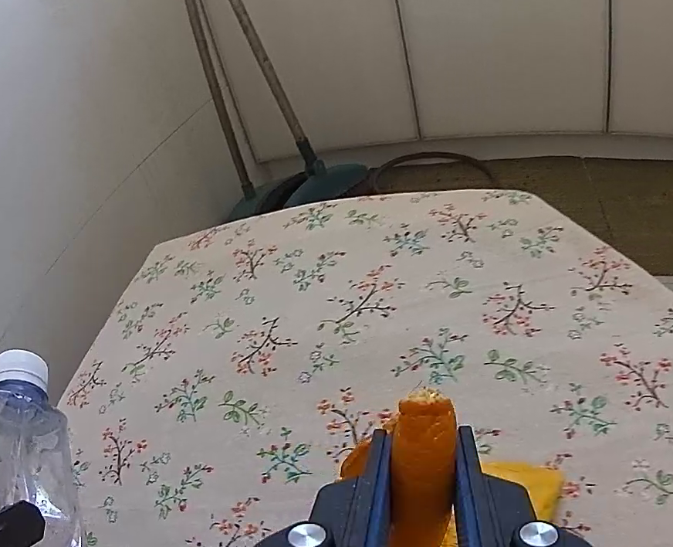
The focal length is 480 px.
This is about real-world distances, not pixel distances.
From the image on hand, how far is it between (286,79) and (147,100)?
0.322 m

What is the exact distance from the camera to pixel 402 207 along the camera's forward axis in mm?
465

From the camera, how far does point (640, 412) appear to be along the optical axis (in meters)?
0.250

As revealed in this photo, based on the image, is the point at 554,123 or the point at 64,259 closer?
the point at 64,259

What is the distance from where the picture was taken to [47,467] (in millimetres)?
176

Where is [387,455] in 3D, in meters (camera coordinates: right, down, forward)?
(0.011, 0.041, 0.103)

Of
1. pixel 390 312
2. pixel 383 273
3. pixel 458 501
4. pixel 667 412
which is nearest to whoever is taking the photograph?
pixel 458 501

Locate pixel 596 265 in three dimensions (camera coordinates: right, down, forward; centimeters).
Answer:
(22.2, -1.1, 36.7)

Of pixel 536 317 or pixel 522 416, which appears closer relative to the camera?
pixel 522 416

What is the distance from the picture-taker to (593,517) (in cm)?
21.2

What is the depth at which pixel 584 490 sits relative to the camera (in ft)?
0.744

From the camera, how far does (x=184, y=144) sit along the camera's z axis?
85.6cm

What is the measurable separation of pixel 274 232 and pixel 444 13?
0.603 m

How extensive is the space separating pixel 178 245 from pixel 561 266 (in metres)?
0.427

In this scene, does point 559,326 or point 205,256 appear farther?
point 205,256

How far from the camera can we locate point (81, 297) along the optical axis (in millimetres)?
624

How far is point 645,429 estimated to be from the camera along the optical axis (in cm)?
24.0

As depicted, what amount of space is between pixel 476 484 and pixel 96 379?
434mm

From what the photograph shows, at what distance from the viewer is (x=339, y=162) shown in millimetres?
1079

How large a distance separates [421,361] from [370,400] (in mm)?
46

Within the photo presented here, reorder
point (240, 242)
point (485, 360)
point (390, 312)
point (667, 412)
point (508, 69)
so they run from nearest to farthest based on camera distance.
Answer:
point (667, 412), point (485, 360), point (390, 312), point (240, 242), point (508, 69)

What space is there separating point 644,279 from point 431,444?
0.347m

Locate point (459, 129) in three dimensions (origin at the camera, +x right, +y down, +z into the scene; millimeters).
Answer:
(251, -311, 958)
